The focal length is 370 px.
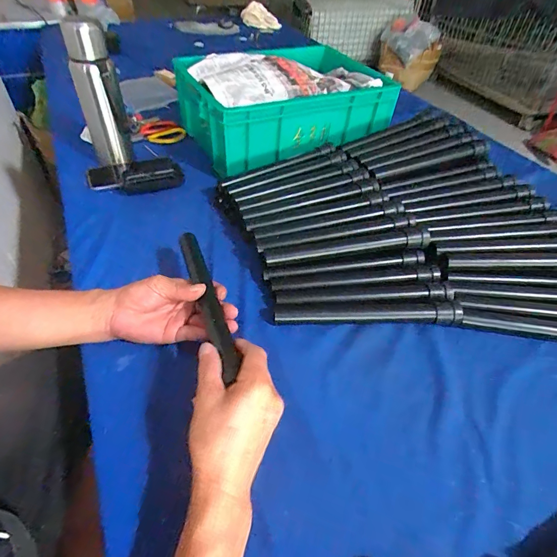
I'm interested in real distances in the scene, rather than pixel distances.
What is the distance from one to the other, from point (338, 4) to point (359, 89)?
2.096 m

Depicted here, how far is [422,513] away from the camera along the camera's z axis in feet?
1.137

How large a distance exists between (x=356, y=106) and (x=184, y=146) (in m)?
0.385

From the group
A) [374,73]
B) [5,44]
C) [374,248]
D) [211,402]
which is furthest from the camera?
[5,44]

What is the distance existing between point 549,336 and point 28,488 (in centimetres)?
66.1

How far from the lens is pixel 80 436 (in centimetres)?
47.8

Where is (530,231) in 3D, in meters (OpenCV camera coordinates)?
(0.394, -0.073, 0.576)

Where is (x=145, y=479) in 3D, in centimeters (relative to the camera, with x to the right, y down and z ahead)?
(-13.6, 20.5, 37.6)

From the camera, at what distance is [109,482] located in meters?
0.366

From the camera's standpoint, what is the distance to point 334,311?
48.7 centimetres

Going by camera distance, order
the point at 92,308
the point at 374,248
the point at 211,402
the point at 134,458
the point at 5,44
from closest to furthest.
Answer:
the point at 211,402 → the point at 134,458 → the point at 92,308 → the point at 374,248 → the point at 5,44

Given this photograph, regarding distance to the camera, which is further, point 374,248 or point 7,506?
point 374,248

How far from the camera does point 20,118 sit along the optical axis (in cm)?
128.0

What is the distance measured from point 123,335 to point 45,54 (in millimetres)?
1379

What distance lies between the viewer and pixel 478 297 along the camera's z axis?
0.515 metres

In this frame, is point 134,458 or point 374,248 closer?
point 134,458

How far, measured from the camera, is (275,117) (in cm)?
66.1

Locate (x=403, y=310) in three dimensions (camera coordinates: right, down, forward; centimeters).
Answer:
(16.6, 4.2, 49.0)

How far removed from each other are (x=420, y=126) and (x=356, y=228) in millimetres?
344

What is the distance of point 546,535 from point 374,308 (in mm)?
274

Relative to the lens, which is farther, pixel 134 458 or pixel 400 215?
pixel 400 215

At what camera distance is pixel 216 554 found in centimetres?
26.4

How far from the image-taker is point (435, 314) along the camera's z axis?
48.7 cm
